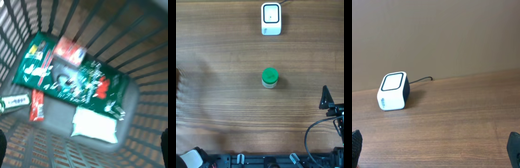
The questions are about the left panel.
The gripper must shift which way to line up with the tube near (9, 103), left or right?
Left.
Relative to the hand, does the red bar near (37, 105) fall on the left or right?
Left.
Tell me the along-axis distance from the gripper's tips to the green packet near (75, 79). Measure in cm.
About 29.4 cm.
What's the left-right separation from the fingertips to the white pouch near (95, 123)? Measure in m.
0.030 m right.
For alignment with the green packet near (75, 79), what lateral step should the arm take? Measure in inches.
1.0 in left.
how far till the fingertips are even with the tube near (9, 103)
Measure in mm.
About 195 mm.
